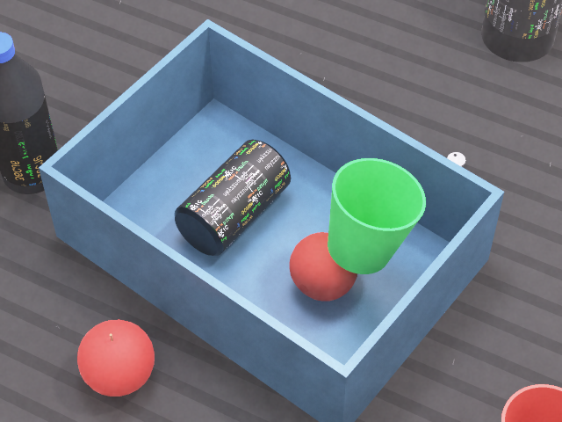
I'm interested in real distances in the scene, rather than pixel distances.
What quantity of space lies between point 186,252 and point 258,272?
8.1 cm

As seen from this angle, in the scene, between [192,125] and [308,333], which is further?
[192,125]

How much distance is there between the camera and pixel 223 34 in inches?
53.04

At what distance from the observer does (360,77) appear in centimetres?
147.0

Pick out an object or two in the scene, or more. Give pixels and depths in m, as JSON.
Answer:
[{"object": "cup", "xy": [375, 206], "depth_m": 1.246}]

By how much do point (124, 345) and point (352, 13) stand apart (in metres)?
0.56

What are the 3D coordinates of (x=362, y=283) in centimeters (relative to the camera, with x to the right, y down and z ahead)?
(8.4, 7.5, 129.9)

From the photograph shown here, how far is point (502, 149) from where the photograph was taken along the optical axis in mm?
1406

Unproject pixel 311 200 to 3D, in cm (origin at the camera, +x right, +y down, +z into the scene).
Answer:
(3.3, -1.2, 136.3)

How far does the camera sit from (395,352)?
1.20 meters

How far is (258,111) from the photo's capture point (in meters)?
1.40

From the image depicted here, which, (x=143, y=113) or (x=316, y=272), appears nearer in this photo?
(x=316, y=272)

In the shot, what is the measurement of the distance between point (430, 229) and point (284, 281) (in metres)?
0.17

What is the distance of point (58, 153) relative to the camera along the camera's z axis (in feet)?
4.11

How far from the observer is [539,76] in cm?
147.0

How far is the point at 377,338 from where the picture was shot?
1126 millimetres

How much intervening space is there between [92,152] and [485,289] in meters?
0.43

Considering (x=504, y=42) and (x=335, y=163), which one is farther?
(x=504, y=42)
